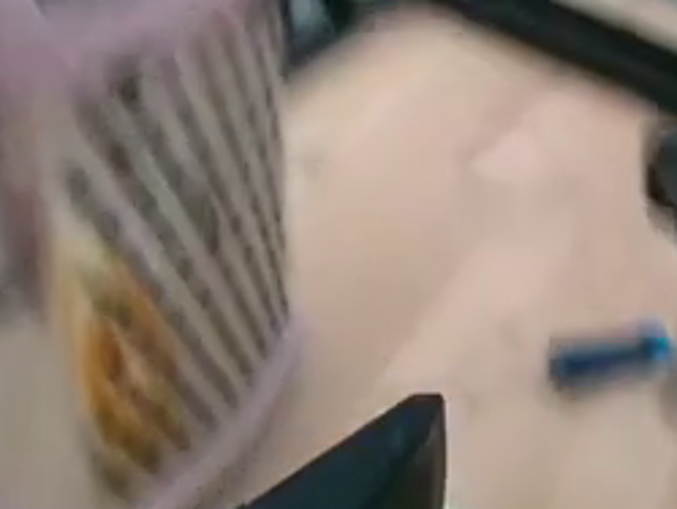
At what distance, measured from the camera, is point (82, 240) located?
0.247 metres

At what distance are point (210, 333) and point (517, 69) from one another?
1.237 ft

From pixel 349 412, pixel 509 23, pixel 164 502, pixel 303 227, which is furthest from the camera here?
pixel 509 23

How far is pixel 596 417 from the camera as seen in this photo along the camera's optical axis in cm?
40.0

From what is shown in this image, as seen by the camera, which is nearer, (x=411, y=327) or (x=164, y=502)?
(x=164, y=502)

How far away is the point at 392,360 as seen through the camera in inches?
16.36

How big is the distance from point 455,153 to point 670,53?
0.223m

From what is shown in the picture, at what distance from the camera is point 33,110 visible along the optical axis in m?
0.219

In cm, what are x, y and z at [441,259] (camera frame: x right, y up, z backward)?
(5.5, -0.3, -46.8)

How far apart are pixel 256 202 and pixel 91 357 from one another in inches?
2.89

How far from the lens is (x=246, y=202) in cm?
30.1

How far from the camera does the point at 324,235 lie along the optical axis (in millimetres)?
472

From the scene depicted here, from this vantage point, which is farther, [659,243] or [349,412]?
[659,243]

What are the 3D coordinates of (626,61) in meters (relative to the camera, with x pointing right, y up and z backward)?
(0.209, 0.142, -0.619)

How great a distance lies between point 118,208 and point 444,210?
27.1cm

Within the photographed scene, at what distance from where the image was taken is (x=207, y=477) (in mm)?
340

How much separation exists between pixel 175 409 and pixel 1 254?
9.0 cm

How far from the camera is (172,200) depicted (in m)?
0.266

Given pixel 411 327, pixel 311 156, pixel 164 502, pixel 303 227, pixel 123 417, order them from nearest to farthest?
pixel 123 417
pixel 164 502
pixel 411 327
pixel 303 227
pixel 311 156

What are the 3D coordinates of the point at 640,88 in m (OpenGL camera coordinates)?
(0.216, 0.121, -0.608)

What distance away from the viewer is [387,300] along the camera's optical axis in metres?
0.443

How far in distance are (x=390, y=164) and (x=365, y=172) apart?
0.018 meters

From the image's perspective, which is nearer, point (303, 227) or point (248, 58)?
point (248, 58)
